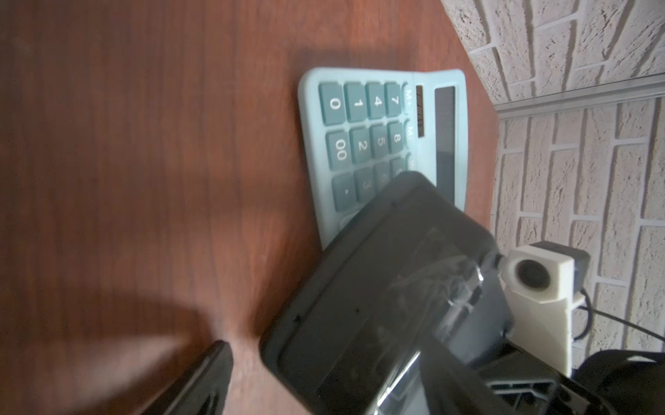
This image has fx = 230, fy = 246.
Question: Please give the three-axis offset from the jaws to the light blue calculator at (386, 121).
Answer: 0.038 metres right, 0.070 metres up and 0.098 metres forward, gripper frame.

